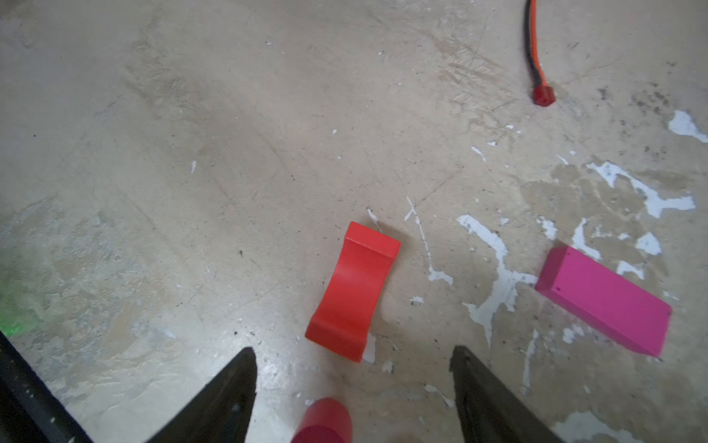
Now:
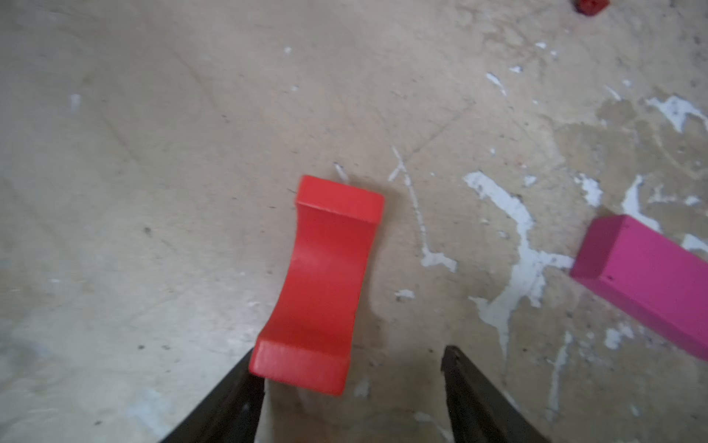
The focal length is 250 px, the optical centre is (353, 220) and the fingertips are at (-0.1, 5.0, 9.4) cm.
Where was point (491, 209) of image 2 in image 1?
[477, 240]
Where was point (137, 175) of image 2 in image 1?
[234, 215]
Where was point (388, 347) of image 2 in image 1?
[405, 337]
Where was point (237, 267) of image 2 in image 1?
[300, 278]
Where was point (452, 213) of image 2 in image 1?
[449, 244]
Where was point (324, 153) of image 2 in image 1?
[359, 201]
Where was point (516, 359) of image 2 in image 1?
[497, 348]
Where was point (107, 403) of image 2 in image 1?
[212, 371]
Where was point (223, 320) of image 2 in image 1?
[291, 315]
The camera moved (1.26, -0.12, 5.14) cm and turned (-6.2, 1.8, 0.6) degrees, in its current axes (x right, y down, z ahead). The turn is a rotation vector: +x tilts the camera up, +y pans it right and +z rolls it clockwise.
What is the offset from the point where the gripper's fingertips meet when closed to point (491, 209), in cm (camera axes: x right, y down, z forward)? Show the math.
In image 1: (477, 240)
Lens distortion: small
Without the rotation = (477, 240) rotated by (6.2, -1.8, -0.6) degrees = (467, 212)
Shift in x = 467 - 491 = -24 px
Pixels from centre = 467 - 353 = 114 px
Depth = (focal length * move right - pixels from centre * move ahead) / shift = (250 * 1.26 - 114 * 5.14) / (-24) = (315 - 585.96) / (-24) = -270.96 / (-24) = 11.3 cm
Right of the camera = (x - centre x) * depth / focal length = (491 - 353) * 11.3 / 250 = 6.2 cm
Down from the camera = (y - centre y) * depth / focal length = (209 - 220) * 11.3 / 250 = -0.5 cm
From the fingertips = (right, down, depth) - fingertips = (6.2, -0.5, 11.3) - (-0.1, 5.0, 9.4) = (6.3, -5.5, 1.9) cm
Would the fingertips close on that exact spot? no
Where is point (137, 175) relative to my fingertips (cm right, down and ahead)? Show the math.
In image 1: (234, 215)
Lens distortion: small
Without the rotation = (234, 215) rotated by (6.2, -1.8, -0.6) degrees = (223, 189)
Shift in x = 223 - 137 = 86 px
Pixels from centre = 223 - 353 = -130 px
Depth = (focal length * move right - pixels from centre * move ahead) / shift = (250 * 1.26 - (-130) * 5.14) / 86 = (315 - (-668.2)) / 86 = 983.2 / 86 = 11.4 cm
Right of the camera ~ -9.9 cm
Down from the camera ~ -1.9 cm
From the fingertips = (right, down, depth) - fingertips = (-9.9, -1.9, 11.4) - (-0.1, 5.0, 9.4) = (-9.8, -6.9, 2.0) cm
Would the fingertips close on that exact spot? no
